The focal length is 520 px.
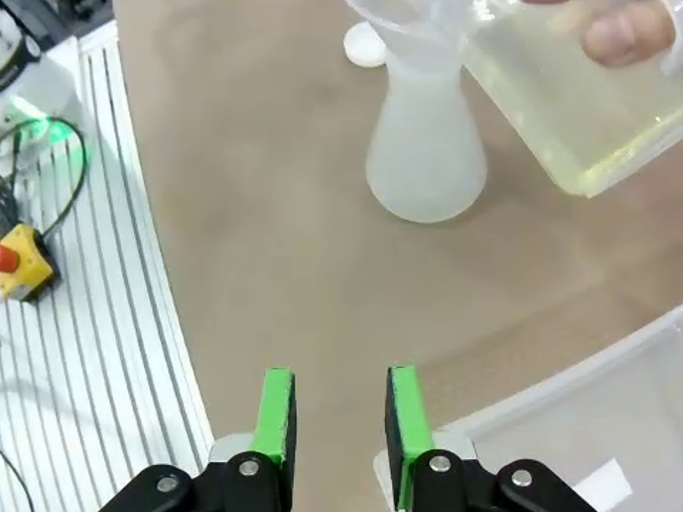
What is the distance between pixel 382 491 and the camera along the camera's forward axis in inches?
14.49

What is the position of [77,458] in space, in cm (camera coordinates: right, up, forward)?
(-32.6, -25.1, 55.1)

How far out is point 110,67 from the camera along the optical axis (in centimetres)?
75.5

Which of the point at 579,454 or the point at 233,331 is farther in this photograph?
the point at 233,331

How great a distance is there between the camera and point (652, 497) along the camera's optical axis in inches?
13.24

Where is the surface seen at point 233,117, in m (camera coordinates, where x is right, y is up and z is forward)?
(-0.110, 0.142, 0.509)

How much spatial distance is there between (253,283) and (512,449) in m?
0.258

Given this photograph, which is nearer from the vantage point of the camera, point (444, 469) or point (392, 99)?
point (444, 469)

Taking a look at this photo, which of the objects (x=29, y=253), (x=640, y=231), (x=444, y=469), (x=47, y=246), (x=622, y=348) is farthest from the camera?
(x=47, y=246)

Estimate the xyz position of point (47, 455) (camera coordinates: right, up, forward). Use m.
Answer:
(-0.376, -0.256, 0.557)

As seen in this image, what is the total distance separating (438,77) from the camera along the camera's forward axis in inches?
11.55

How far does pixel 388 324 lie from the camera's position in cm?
41.7

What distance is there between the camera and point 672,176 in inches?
16.54

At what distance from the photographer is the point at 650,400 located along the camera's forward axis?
0.363m

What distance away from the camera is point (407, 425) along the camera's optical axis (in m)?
0.124

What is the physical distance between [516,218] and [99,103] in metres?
0.643

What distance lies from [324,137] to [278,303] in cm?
16.4

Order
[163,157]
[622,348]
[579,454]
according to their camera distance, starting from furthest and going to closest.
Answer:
[163,157] → [579,454] → [622,348]

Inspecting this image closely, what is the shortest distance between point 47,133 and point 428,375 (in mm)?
675

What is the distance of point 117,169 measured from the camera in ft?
2.235

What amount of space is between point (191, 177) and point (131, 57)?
8.37 inches

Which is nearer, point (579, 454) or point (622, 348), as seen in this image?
point (622, 348)

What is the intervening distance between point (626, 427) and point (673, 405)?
0.048 meters
